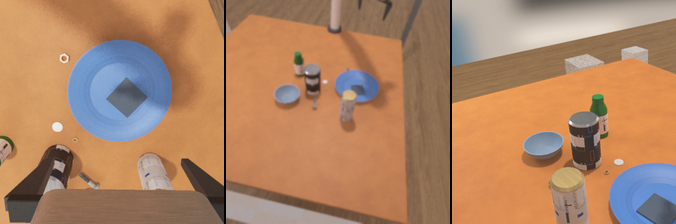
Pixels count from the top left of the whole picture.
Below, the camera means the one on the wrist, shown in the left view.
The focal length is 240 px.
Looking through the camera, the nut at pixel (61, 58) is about 442 millimeters away.
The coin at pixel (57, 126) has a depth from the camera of 491 millimeters.
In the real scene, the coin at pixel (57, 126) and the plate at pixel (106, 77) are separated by 146 millimeters, point to point.
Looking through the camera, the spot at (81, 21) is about 428 millimeters away.
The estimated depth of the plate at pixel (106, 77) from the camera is 459 millimeters.
